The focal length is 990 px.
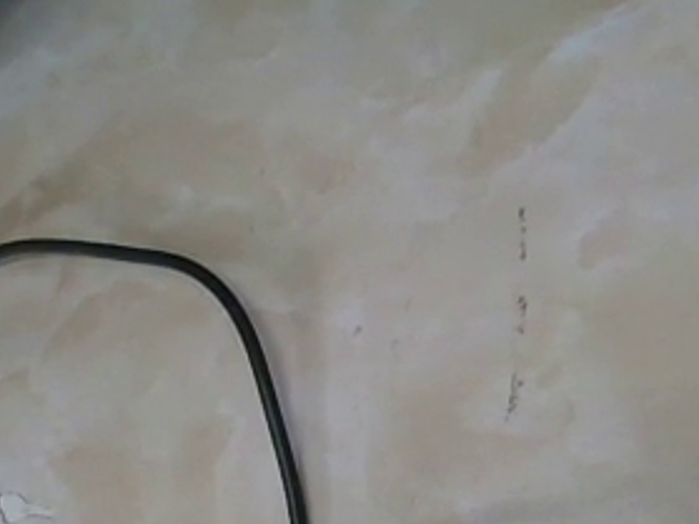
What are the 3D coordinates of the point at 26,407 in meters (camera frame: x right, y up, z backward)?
(-0.072, -0.032, -0.218)

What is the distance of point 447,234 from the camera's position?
0.617 ft

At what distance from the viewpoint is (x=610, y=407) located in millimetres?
168

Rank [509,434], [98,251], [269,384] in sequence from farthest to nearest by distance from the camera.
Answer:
[98,251] → [269,384] → [509,434]

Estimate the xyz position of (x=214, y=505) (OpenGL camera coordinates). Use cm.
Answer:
(-2.7, -4.9, -19.4)

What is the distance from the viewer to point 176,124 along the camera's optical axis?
0.720 ft

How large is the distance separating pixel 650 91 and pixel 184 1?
105mm

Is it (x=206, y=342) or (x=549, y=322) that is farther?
(x=206, y=342)

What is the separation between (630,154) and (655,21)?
2.5 cm

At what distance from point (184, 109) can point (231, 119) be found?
0.041 feet

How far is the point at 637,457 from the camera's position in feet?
0.537

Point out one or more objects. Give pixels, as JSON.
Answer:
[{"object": "loose black cable", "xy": [276, 419]}]

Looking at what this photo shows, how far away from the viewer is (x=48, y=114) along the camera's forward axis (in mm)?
235

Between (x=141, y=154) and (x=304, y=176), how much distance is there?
0.041m

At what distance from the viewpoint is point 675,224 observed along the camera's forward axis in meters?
0.171

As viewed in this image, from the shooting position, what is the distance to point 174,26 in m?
0.226

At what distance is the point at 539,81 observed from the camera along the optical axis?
188mm

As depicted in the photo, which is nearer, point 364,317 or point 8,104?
point 364,317
